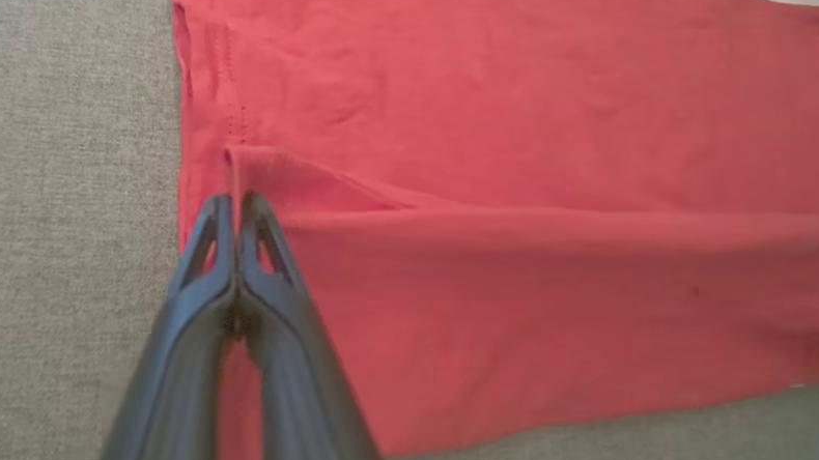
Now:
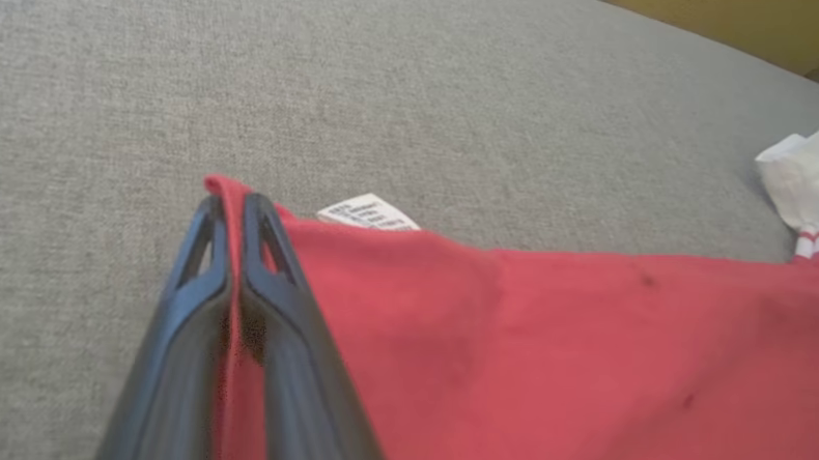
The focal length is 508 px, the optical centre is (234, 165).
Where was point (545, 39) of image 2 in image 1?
out of view
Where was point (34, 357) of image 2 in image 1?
out of view
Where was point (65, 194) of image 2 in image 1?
out of view
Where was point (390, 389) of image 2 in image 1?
out of view
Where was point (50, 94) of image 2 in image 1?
out of view
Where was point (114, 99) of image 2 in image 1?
out of view
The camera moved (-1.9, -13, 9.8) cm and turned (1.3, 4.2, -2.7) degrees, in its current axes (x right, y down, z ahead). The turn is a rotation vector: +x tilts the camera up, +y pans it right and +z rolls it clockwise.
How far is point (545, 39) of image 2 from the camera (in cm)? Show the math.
In image 1: out of view, so can't triangulate
Depth by eye ≈ 24.4 cm
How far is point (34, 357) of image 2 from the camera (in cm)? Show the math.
In image 1: out of view, so can't triangulate
Depth by eye ≈ 10.3 cm
